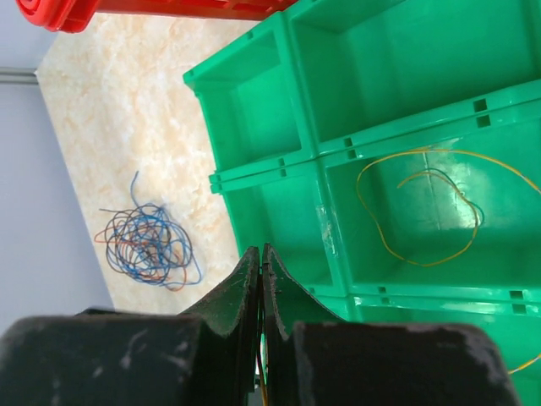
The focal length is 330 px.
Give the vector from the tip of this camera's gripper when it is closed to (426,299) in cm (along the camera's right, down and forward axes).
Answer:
(12.1, 5.0, 9.8)

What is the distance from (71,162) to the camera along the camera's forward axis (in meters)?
0.774

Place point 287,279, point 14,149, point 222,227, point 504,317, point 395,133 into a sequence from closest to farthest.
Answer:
point 287,279 < point 395,133 < point 504,317 < point 222,227 < point 14,149

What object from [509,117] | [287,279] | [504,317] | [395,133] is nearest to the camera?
[287,279]

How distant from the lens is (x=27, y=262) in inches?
29.45

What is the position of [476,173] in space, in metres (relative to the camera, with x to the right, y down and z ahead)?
(0.172, -0.027, 0.274)

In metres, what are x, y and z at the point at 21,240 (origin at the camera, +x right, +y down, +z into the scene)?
(-0.568, 0.080, 0.747)

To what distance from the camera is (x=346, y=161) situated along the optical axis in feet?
0.854

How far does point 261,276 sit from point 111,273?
2.572 feet

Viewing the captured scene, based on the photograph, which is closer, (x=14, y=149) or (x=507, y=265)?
(x=507, y=265)

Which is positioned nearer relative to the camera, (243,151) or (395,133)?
(395,133)

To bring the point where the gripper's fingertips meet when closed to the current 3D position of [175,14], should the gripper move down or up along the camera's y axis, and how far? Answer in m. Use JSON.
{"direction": "up", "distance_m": 0.155}

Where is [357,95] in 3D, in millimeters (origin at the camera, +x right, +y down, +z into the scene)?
(83, -106, 318)

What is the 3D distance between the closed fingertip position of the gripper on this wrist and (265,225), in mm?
284

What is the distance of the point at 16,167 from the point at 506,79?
92.8cm

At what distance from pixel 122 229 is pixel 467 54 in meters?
0.653

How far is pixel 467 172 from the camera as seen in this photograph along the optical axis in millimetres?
277

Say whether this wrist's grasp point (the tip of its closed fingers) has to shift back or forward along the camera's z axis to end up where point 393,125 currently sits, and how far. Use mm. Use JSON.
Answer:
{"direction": "forward", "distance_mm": 83}

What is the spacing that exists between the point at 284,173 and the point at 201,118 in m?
0.221

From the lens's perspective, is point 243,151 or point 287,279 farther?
point 243,151

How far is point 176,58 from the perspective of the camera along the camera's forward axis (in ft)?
1.537

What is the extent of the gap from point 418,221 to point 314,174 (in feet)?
0.382

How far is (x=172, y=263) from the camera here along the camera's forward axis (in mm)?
598

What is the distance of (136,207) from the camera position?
0.633 metres

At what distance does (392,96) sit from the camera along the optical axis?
30.0 cm

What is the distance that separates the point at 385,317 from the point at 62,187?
829mm

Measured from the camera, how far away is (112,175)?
66.2cm
